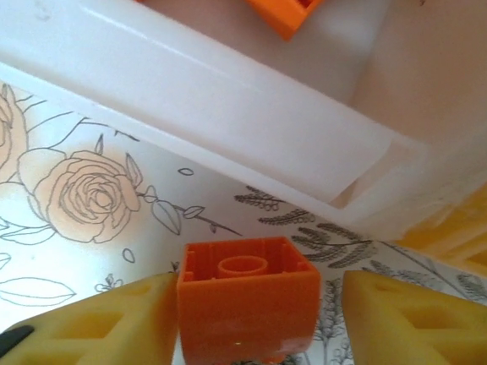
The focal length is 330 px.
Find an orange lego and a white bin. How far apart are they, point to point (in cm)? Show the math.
Orange lego: pixel (248, 301), depth ≈ 7.3 cm
White bin: pixel (369, 120), depth ≈ 6.1 cm
Gap across the image ≈ 4.5 cm
Depth gap = 7.3 - 6.1 = 1.2 cm
Total distance = √(gap across the image² + depth gap²) = √(4.5² + 1.2²) = 4.7 cm
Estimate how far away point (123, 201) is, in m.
0.096
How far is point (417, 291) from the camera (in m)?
0.076
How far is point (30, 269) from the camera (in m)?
0.093
